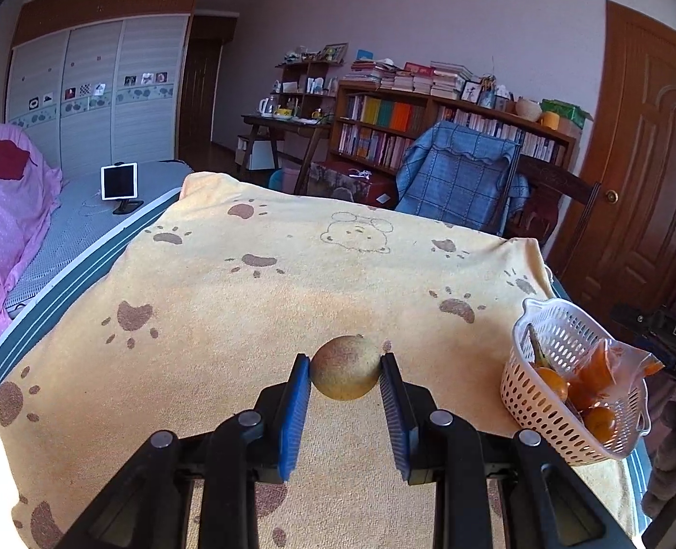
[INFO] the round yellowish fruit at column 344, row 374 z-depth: 11.0 cm
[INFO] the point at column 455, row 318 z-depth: 31.5 cm
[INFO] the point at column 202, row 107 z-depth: 437.5 cm
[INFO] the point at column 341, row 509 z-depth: 14.7 cm
